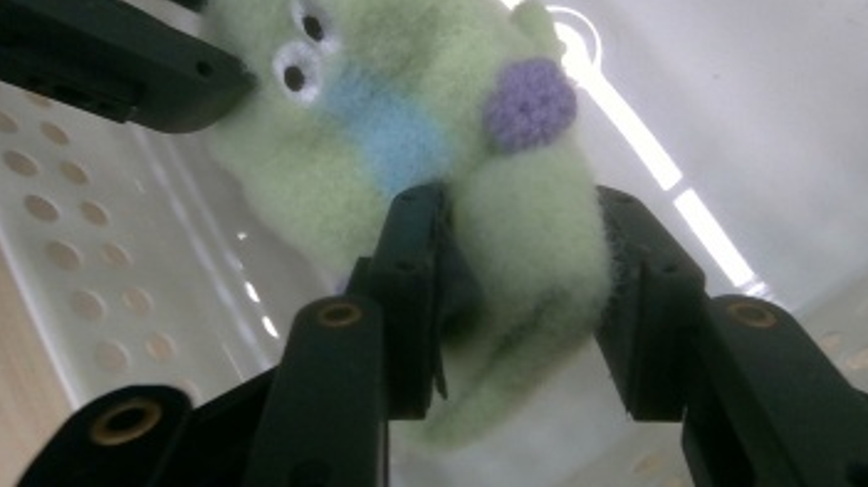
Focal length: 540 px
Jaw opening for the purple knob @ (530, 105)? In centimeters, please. 1.7 centimeters.
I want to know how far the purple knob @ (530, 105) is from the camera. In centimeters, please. 9.5 centimeters.
